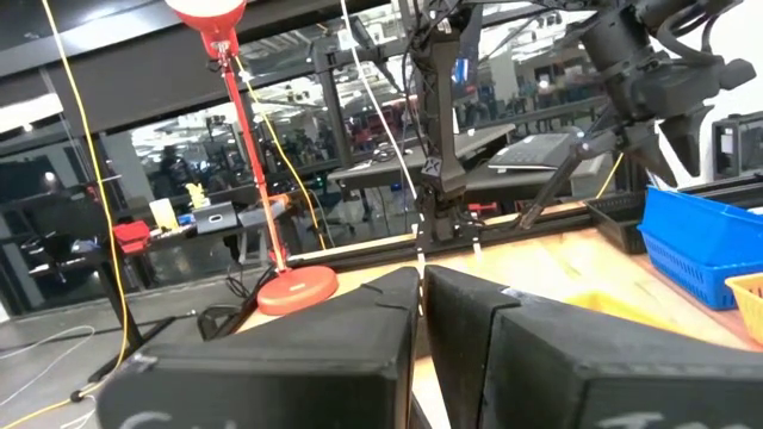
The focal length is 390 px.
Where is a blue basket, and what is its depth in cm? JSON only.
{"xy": [706, 228], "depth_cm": 42.0}
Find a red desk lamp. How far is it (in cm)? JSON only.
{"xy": [303, 286], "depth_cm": 67.5}
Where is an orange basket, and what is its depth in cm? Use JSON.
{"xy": [743, 285], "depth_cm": 35.3}
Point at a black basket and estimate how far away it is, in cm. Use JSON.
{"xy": [618, 207], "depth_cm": 66.7}
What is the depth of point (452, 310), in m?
0.08
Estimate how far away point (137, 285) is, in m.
3.32
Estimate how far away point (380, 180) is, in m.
1.13
